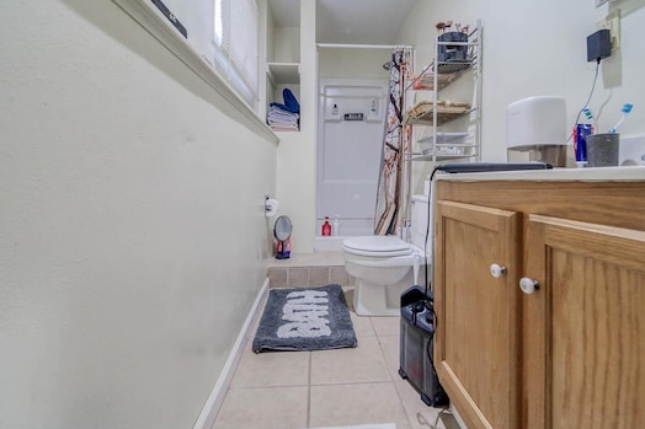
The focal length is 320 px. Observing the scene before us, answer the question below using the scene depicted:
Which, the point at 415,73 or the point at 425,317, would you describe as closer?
the point at 425,317

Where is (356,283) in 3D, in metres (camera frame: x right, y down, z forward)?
(0.22, 0.44, 2.01)

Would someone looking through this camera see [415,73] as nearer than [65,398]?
No

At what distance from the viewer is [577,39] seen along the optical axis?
3.43 feet

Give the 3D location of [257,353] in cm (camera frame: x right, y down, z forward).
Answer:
(-30, 66, 151)

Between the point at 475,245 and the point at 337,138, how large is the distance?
2.95 m

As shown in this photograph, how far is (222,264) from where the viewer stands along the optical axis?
1214 mm

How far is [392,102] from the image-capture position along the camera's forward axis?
109 inches

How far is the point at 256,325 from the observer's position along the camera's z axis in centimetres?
179

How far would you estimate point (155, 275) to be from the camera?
71 centimetres

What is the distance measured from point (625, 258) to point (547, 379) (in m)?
0.27

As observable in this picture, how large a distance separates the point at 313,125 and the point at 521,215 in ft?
7.50

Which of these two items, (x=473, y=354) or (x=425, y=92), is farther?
(x=425, y=92)

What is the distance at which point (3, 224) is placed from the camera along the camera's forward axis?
0.38 metres

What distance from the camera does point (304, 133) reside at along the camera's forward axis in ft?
8.94

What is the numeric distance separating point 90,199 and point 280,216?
215 centimetres

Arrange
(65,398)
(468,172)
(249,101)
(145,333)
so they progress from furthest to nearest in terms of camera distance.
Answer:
(249,101) > (468,172) > (145,333) > (65,398)

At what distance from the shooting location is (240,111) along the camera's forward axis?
1.48 meters

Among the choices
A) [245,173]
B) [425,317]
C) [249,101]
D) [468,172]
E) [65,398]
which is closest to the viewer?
[65,398]

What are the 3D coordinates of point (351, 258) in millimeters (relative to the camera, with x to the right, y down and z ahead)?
(176, 264, 1880)

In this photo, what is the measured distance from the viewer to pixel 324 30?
3230 mm

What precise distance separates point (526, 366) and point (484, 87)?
1.53 meters

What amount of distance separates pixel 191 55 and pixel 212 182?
0.38 metres
